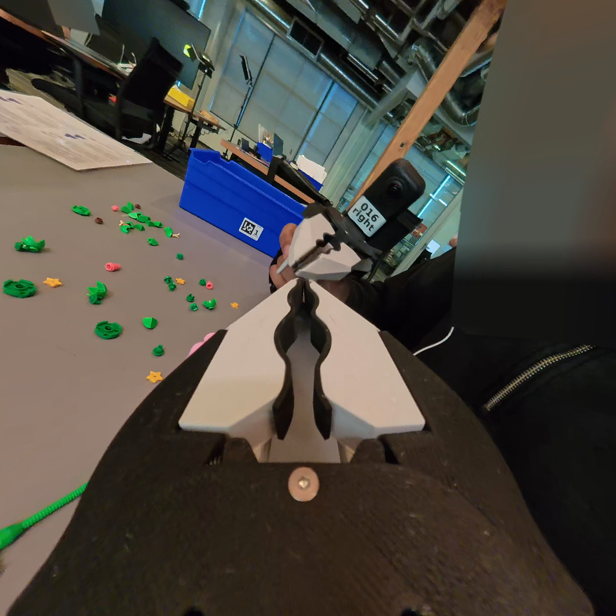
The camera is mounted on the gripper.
Q: what is distance of the spot at (111, 485) to the camera
(a) 2 centimetres
(b) 5 centimetres
(c) 12 centimetres
A: (b) 5 centimetres
Q: Is it the spot at (220, 390) or the spot at (553, 492) that's closer to the camera?
(a) the spot at (220, 390)
(b) the spot at (553, 492)
A: (a) the spot at (220, 390)
Q: Guess how far the spot at (306, 420) is from the lens.
(a) 24 centimetres
(b) 14 centimetres
A: (a) 24 centimetres
